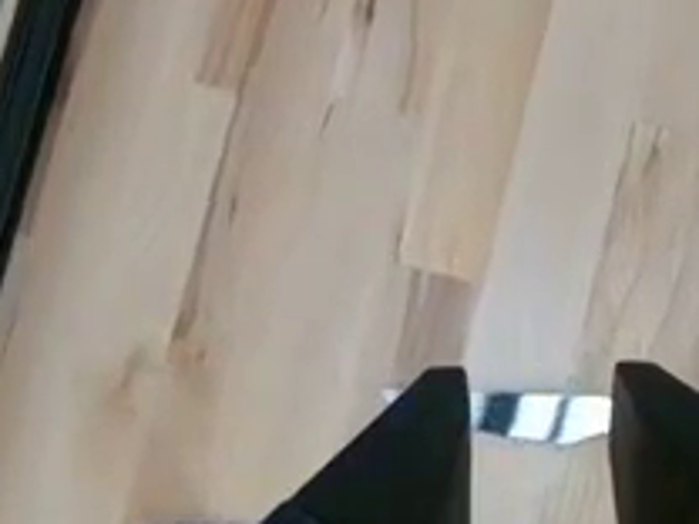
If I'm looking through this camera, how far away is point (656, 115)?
420 mm, roughly.
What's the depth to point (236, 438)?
Somewhere near 472 mm.
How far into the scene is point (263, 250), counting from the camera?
Its depth is about 477 mm.
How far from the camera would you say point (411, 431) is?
I'd estimate 89 mm.
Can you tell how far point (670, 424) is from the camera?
About 88 mm from the camera.
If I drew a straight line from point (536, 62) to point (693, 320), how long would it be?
roughly 123 mm
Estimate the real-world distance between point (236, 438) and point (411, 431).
Around 391 mm, point to point.
